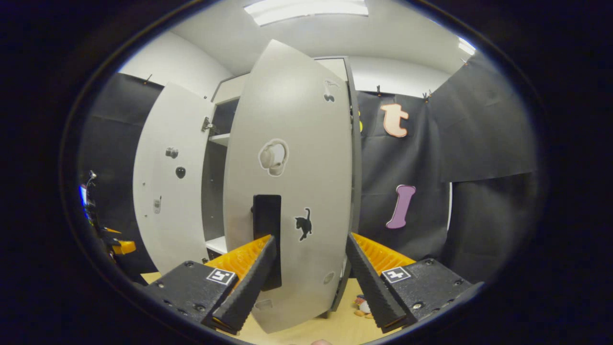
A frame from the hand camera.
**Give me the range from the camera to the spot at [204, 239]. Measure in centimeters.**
41.0 centimeters.

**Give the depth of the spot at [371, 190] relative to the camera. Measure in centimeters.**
74.2 centimeters.

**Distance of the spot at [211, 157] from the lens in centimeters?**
47.0 centimeters.

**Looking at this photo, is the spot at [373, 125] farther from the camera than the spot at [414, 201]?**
Yes.

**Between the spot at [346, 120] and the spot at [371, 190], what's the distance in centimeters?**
54.8 centimeters.

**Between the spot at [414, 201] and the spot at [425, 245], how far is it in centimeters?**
35.4 centimeters.

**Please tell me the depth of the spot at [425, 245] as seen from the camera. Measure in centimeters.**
61.4 centimeters.

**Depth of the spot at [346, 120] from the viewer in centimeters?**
31.0 centimeters.

